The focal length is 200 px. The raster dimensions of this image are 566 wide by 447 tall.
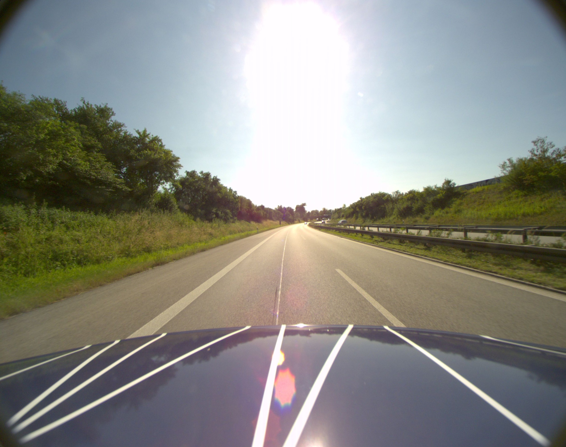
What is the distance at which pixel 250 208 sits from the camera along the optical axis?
5666 cm

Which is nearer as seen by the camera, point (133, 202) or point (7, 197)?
point (7, 197)

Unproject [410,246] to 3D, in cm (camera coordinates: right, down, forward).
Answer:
(650, 104, 1025)

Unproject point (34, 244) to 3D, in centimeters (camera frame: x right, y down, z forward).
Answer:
(-964, 72, 767)

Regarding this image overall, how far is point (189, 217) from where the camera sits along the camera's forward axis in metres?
22.6

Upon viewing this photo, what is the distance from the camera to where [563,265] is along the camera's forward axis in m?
4.26

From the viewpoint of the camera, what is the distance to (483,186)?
3088cm

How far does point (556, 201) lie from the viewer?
18769 mm

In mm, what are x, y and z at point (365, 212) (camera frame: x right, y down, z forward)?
(25847, -4232, 63400)

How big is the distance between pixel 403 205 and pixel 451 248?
40524 millimetres

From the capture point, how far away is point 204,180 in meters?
30.1

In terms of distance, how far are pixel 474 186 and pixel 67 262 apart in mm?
47310

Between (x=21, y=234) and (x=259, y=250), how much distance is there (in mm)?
9633

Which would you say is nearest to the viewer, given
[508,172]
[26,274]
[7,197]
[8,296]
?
[8,296]

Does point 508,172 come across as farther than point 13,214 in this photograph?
Yes

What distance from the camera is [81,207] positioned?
44.8 ft

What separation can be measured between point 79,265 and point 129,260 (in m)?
2.12

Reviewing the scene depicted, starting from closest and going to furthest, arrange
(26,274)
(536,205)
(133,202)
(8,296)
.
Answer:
(8,296), (26,274), (133,202), (536,205)

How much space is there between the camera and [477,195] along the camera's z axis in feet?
96.6

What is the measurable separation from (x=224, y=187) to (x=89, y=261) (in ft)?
98.3

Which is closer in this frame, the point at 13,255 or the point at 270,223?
the point at 13,255

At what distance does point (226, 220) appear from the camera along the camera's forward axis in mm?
34677

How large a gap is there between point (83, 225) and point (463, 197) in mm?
44675
